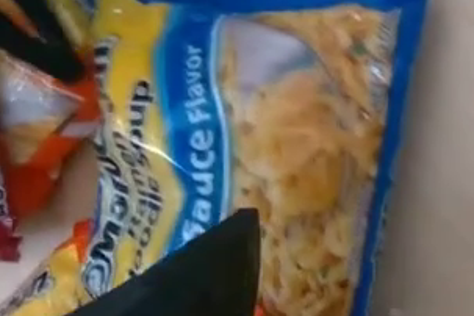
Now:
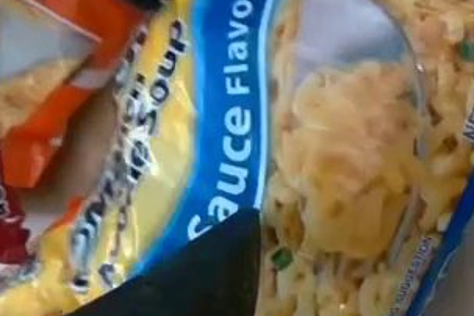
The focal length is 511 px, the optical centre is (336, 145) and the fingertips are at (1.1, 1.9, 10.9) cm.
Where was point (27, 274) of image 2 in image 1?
[40, 290]
